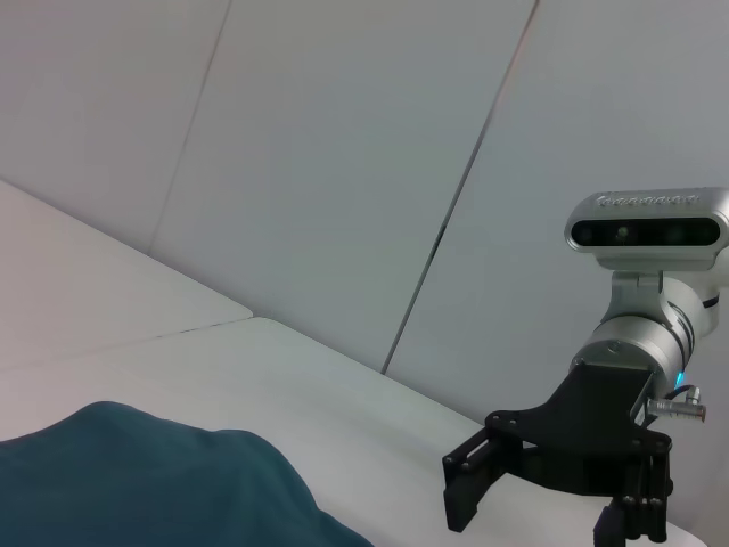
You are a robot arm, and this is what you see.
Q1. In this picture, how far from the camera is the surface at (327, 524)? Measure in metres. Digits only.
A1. 0.480

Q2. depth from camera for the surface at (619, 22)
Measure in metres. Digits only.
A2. 0.776

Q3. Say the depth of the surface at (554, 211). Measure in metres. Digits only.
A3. 0.812

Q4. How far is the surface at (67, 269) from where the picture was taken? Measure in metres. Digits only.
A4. 0.809

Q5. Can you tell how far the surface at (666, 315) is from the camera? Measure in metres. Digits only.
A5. 0.455

